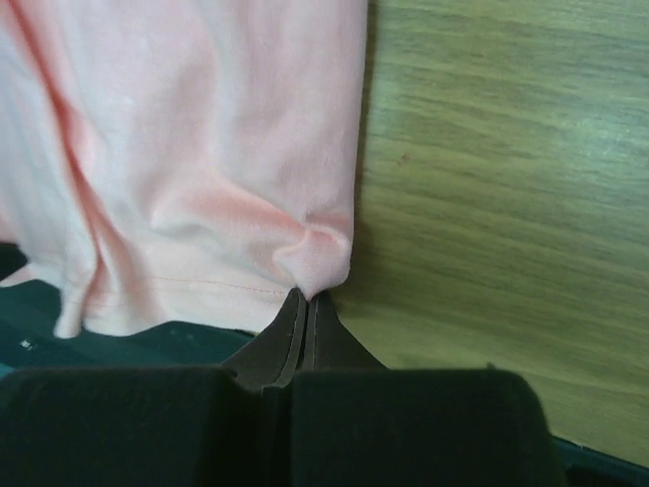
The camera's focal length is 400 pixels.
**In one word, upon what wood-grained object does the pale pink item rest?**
Table

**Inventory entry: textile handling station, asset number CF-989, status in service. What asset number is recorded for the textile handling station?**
The recorded asset number is CF-989.

**Roughly how much farther back than the surface at <381, 153> is the surface at <549, 365>?**
0.8 in.

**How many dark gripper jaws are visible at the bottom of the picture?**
Two jaws.

**What's the camera depth reading for the shirt at <193, 152>?**
5.7 in.

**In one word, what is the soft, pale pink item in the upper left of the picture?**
Fabric

**Can you estimate how far the shirt at <193, 152> is from the surface at <302, 198>?**
1.8 in.

